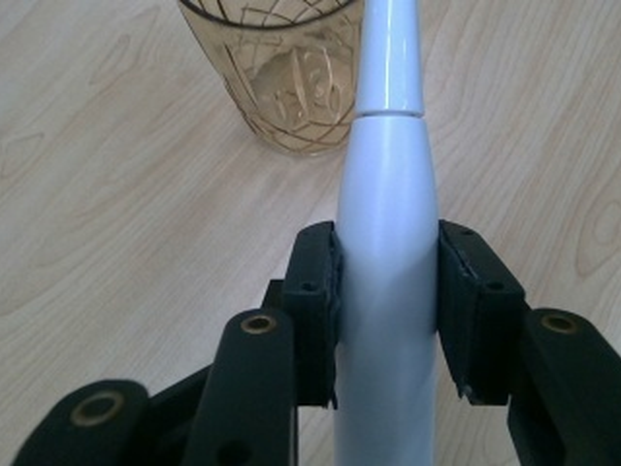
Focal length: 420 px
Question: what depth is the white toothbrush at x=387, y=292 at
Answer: Its depth is about 9.0 cm.

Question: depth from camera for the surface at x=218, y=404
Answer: Around 5.6 cm.

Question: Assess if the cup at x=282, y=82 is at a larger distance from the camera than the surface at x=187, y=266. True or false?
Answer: False

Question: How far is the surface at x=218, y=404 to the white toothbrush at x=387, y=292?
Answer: Best guess: 4.5 cm.

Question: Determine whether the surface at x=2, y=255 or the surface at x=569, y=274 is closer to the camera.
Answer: The surface at x=569, y=274 is closer to the camera.

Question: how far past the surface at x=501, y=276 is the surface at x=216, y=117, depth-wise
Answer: The surface at x=216, y=117 is farther by 15.9 cm.

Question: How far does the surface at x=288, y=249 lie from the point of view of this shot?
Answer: About 21.4 cm from the camera.

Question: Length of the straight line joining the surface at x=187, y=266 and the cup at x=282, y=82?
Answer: Just about 10.9 cm.

